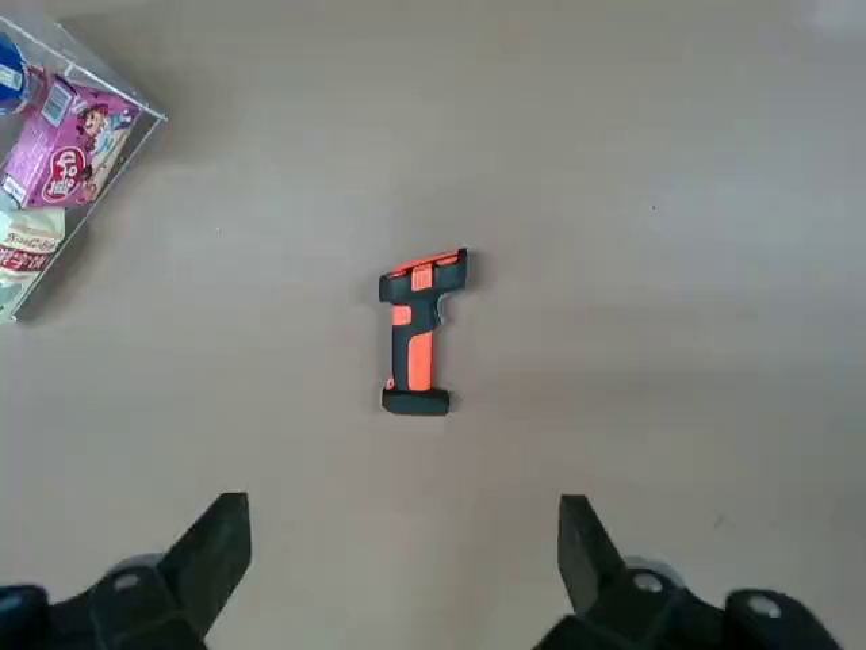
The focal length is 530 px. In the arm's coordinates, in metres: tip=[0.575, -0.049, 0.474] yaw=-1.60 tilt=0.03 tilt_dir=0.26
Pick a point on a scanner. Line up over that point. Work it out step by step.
Scanner: at (418, 329)
Spot straight below the gripper: (438, 335)
Error right in the picture ≈ -0.020 m
Error up in the picture ≈ 0.010 m
Picture right, in the arm's axes = (cos(yaw), sin(yaw)) = (cos(-1.60), sin(-1.60)) = (-0.029, -1.000)
Picture up, in the arm's axes = (-sin(yaw), cos(yaw)) = (1.000, -0.029)
Move = error right × picture right + error up × picture up = -0.020 × (-0.029, -1.000) + 0.010 × (1.000, -0.029) = (0.011, 0.020) m
New position = tip + move = (0.575, -0.049) + (0.011, 0.020) = (0.586, -0.029) m
Distance to move = √(0.011² + 0.020²) = 0.023 m
Lined up before the move (within 0.02 m)? 0.023 ≥ 0.02, so no
